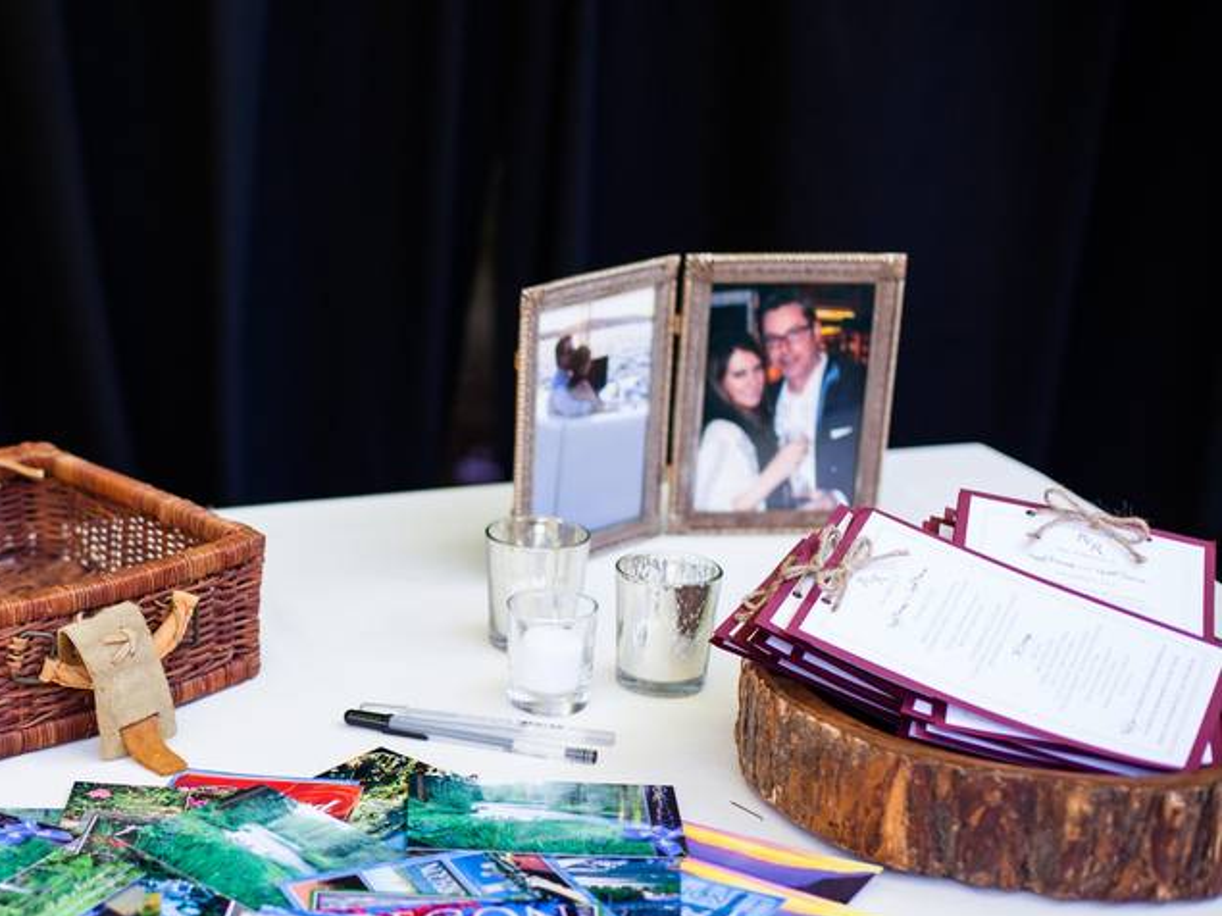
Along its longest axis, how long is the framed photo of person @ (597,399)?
I make the framed photo of person @ (597,399) about 0.16 m.
